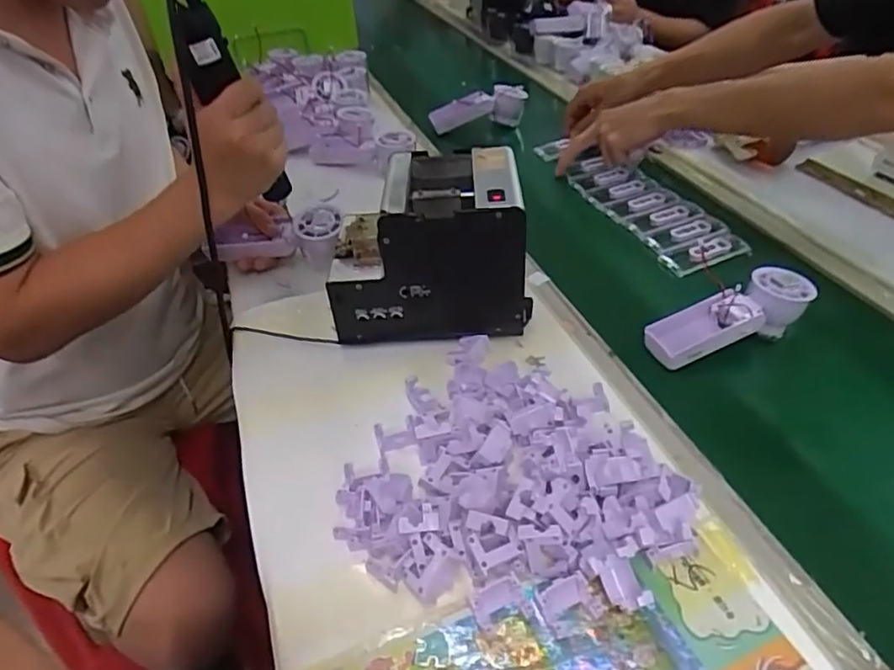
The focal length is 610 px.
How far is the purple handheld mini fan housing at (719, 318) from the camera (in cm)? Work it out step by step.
Opposite edges: (659, 361), (812, 281)
True span ≈ 17.0 cm
Apparent span = √((812 - 659)² + (361 - 281)²) = 173 px
Distance = focal length × true span / apparent span = 610 × 17.0 / 173 = 59.9 cm
